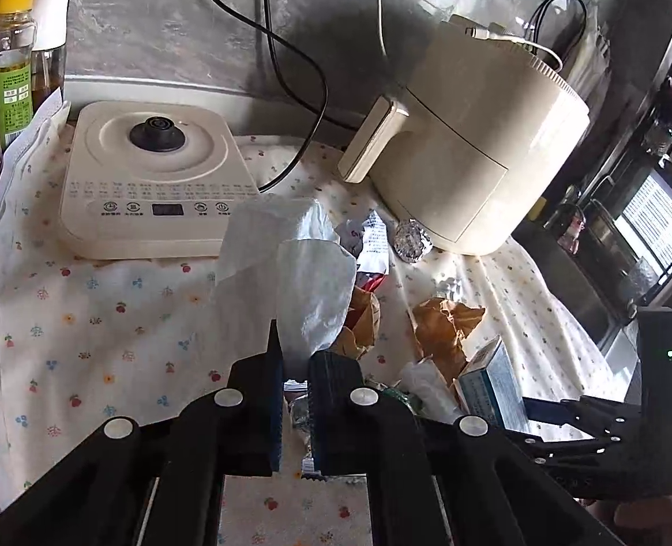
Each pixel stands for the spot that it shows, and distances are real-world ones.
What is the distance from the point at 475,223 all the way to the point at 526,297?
0.153 meters

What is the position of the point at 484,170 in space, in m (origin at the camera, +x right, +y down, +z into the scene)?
(0.159, -0.103, 0.342)

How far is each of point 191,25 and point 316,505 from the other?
45.2 centimetres

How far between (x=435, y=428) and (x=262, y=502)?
0.468 ft

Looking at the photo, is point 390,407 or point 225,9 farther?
point 225,9

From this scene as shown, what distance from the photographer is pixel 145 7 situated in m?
0.253

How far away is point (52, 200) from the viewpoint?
0.217 m

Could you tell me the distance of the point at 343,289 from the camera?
0.123 meters

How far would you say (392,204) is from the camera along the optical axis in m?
0.421

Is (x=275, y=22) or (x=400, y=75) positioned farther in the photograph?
(x=400, y=75)

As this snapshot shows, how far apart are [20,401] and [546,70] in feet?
1.612

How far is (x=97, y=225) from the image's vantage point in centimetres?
20.2

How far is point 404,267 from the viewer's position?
0.374 m

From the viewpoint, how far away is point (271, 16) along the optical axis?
331 mm

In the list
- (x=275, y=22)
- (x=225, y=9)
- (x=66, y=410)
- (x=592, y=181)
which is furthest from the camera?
(x=592, y=181)

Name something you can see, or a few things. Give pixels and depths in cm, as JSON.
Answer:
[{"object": "flowered cloth", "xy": [108, 332], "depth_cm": 18.6}, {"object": "carton", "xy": [487, 379], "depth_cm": 21.6}, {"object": "crumpled white tissue", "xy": [303, 269], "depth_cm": 11.6}]

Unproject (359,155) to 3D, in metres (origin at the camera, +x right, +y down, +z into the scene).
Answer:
(0.027, -0.129, 0.378)

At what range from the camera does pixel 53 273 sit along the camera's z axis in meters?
0.177
